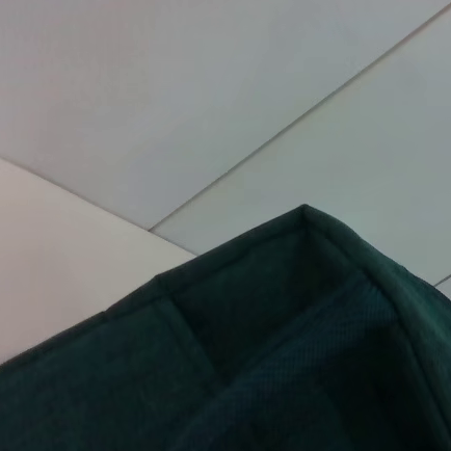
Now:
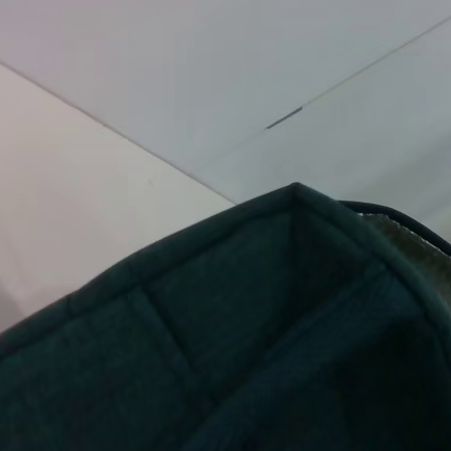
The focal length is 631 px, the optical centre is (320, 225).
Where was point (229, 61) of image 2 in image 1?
[388, 250]
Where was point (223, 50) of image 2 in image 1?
[384, 242]
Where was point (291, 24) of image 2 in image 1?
[438, 218]
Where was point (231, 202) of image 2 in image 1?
hidden
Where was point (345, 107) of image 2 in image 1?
out of view
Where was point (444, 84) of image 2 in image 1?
out of view
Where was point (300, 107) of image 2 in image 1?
[449, 276]
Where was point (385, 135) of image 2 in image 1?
out of view
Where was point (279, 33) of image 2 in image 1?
[428, 226]
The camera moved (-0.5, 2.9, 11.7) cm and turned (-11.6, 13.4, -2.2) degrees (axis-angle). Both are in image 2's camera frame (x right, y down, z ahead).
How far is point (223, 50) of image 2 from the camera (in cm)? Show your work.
Same point in image 1: (384, 242)
Lens distortion: small
Without the rotation = (384, 242) rotated by (11.6, -13.4, 2.2) degrees = (237, 112)
Parallax in y = 112 - 50 = 62 px
Pixels from centre = 112 - 225 = -113 px
Depth = (focal length * move down - pixels from centre * move ahead) / parallax = (631 * 2.9 - (-113) * 11.7) / 62 = (1829.9 - (-1322.1)) / 62 = 3152 / 62 = 50.8 cm
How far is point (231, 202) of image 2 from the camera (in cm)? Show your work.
Same point in image 1: hidden, so can't triangulate
Depth by eye ~ 80.6 cm
